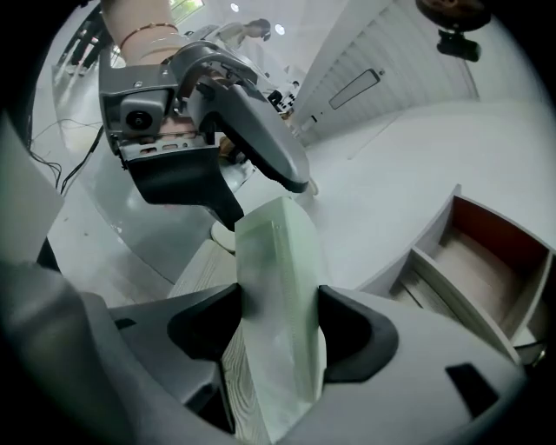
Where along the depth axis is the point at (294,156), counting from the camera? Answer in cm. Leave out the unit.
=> 7.2
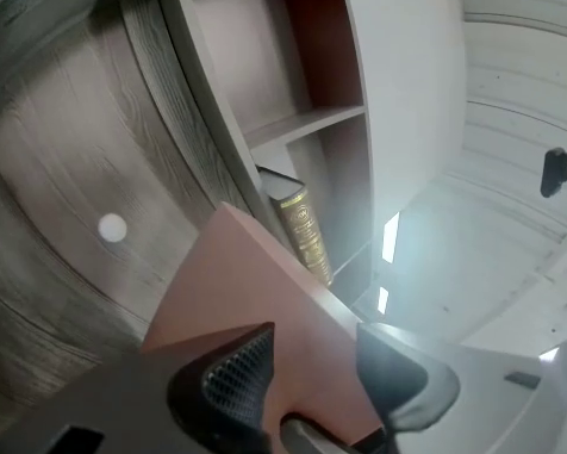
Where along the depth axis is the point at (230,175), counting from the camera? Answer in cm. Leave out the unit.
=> 30.4
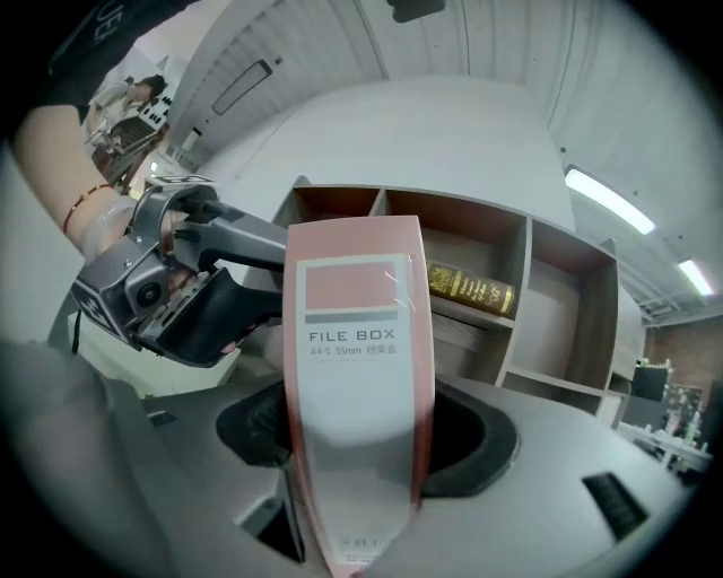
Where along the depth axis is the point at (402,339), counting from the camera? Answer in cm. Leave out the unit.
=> 6.2
